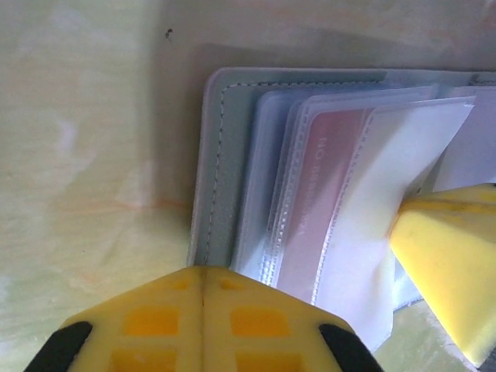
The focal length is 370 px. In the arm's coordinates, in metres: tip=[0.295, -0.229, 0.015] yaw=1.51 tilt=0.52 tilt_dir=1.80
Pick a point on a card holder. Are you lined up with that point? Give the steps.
Card holder: at (222, 178)
Going straight down, the gripper lands at: (203, 263)
Gap right in the picture ≈ 0.005 m
Gap up in the picture ≈ 0.024 m
Picture right, in the arm's axes = (cos(yaw), sin(yaw)) = (cos(1.51), sin(1.51)) = (0.061, 0.998)
Picture up, in the arm's axes = (-sin(yaw), cos(yaw)) = (-0.998, 0.061)
Move = gap right × picture right + gap up × picture up = 0.005 × (0.061, 0.998) + 0.024 × (-0.998, 0.061) = (-0.024, 0.006) m
Target = tip + move = (0.295, -0.229) + (-0.024, 0.006) = (0.271, -0.223) m
Distance to move = √((-0.024)² + 0.006²) = 0.025 m
Lined up (within 0.02 m)? 0.025 ≥ 0.02, so no
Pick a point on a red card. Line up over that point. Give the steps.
Red card: at (320, 196)
Going straight down, the gripper lands at: (203, 263)
Gap right in the picture ≈ 0.033 m
Gap up in the picture ≈ 0.015 m
Picture right, in the arm's axes = (cos(yaw), sin(yaw)) = (cos(1.51), sin(1.51)) = (0.061, 0.998)
Picture up, in the arm's axes = (-sin(yaw), cos(yaw)) = (-0.998, 0.061)
Move = gap right × picture right + gap up × picture up = 0.033 × (0.061, 0.998) + 0.015 × (-0.998, 0.061) = (-0.013, 0.034) m
Target = tip + move = (0.295, -0.229) + (-0.013, 0.034) = (0.282, -0.195) m
Distance to move = √((-0.013)² + 0.034²) = 0.036 m
Lined up to begin with (within 0.02 m)? 0.036 ≥ 0.02, so no
